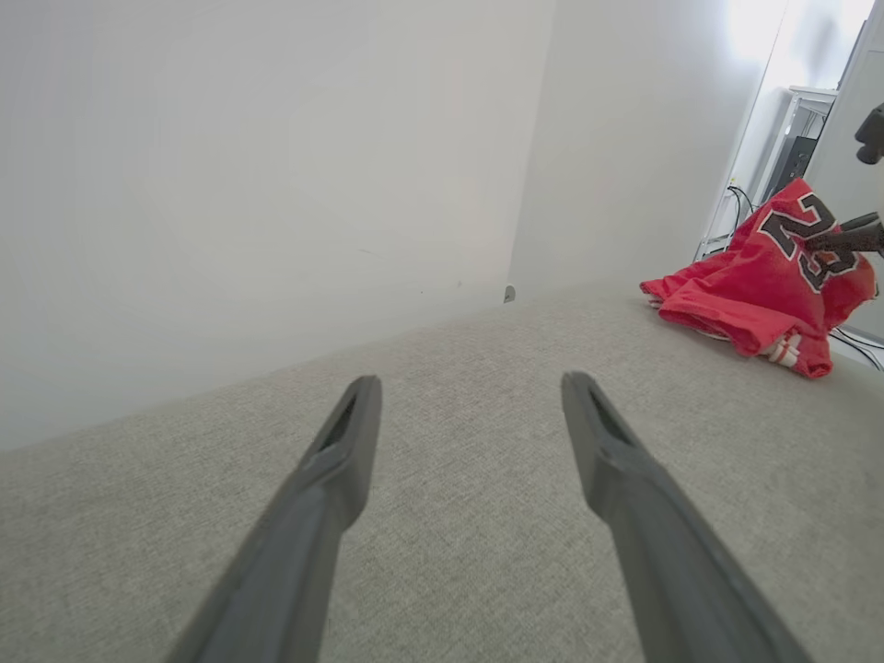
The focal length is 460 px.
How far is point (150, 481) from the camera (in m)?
0.205
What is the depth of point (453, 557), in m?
0.183
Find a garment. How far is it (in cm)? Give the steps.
Location: (768, 293)
Opposite edges: (731, 242), (825, 374)
Apparent span = √((825 - 731)² + (374 - 242)²) = 162 px
Actual span ≈ 14.3 cm
Depth = focal length · actual span / apparent span = 460 · 14.3 / 162 = 40.6 cm
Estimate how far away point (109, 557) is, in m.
0.169
